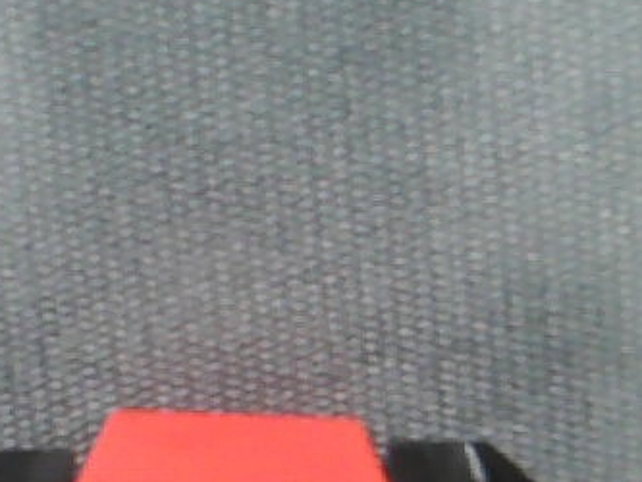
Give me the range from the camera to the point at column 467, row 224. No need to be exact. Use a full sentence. The point at column 467, row 224 sits 5 inches from the camera.
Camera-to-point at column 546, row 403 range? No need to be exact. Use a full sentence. The camera sees the point at column 546, row 403 at a depth of 5 inches.
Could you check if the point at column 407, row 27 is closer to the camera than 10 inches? yes
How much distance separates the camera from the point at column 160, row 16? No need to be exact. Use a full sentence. The distance from the camera to the point at column 160, row 16 is 5 inches.
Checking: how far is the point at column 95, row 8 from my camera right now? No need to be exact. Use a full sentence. The camera is separated from the point at column 95, row 8 by 5 inches.
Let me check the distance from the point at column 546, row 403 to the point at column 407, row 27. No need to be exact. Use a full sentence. The estimated distance from the point at column 407, row 27 to the point at column 546, row 403 is 2 inches.
